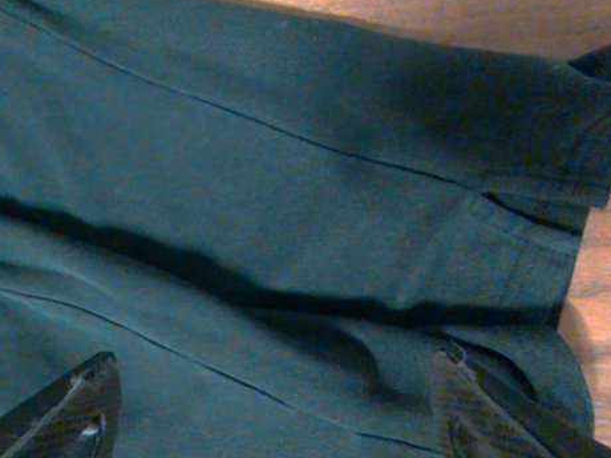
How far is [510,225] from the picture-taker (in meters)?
0.18

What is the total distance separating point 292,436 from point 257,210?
0.332 feet

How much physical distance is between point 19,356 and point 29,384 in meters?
0.02

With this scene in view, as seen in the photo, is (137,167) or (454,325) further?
(137,167)

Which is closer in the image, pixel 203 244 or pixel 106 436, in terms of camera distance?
pixel 106 436

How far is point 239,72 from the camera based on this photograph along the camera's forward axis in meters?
0.20

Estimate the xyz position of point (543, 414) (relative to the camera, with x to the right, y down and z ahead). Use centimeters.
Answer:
(3.6, 2.8, 6.7)

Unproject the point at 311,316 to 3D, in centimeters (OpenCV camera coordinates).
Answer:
(0.2, 3.9, 19.3)

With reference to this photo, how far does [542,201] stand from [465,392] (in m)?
0.13

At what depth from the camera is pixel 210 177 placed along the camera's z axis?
0.671 ft

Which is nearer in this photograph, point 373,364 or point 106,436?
point 106,436

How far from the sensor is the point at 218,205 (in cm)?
20.5

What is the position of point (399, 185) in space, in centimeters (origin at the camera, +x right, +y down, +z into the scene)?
(4.0, -1.9, 19.0)

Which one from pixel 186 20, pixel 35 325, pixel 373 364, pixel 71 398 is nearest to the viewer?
pixel 71 398

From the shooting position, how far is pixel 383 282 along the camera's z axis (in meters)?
0.19

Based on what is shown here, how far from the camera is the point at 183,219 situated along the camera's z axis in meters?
0.21

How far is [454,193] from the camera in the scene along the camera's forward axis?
18.6 cm

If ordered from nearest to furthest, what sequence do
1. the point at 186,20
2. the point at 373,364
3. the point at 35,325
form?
the point at 373,364
the point at 186,20
the point at 35,325

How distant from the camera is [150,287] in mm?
199

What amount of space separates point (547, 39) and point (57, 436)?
0.21 meters

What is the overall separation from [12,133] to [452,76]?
22.4 cm

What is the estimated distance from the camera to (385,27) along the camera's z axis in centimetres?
18.6

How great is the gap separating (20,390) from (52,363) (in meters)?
0.03
